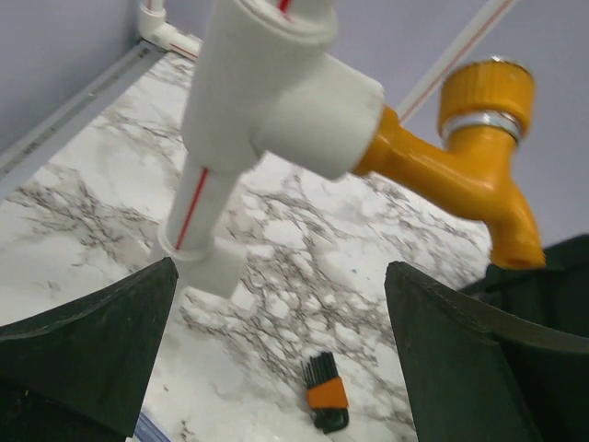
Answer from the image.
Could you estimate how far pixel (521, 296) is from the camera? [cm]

approx. 39.6 cm

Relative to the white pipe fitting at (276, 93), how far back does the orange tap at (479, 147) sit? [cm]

approx. 2.2 cm

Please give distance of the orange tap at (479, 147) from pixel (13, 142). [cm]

approx. 46.1 cm

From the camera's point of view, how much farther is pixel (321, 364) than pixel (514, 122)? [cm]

approx. 24.0 cm

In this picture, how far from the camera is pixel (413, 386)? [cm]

approx. 11.5 cm

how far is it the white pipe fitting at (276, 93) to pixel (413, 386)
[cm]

approx. 10.6 cm

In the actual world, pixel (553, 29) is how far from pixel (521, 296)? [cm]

approx. 32.1 cm

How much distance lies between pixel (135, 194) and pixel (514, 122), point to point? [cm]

approx. 36.8 cm

